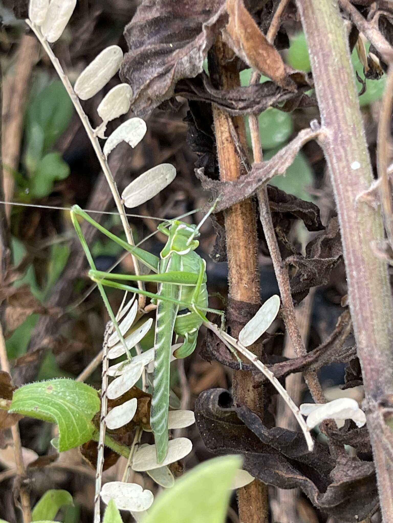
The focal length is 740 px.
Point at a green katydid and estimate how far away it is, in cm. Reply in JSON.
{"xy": [170, 301], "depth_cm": 15.8}
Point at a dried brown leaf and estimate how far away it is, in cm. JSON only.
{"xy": [286, 458], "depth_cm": 13.5}
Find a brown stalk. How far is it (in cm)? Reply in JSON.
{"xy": [273, 241], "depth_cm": 14.2}
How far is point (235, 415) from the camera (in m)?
0.135
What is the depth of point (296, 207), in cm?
14.5
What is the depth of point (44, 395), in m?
0.136
